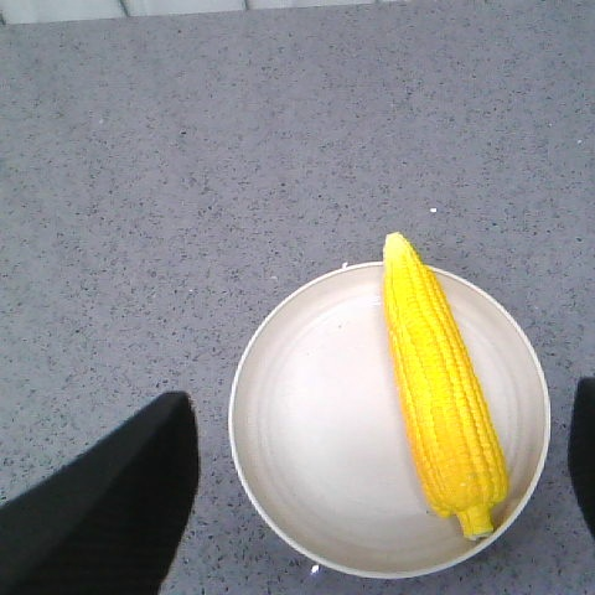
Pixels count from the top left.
Assuming the fingertips can cover 570 millimeters in a straight line, is the white plate at x=320, y=451 close enough for them to reach? Answer: yep
Does the cob appear to the left or to the right of the white plate at x=320, y=451 in the frame? Answer: right
Hey, if I want the gripper to line up with the cob, should it head down or up in the picture? Answer: down
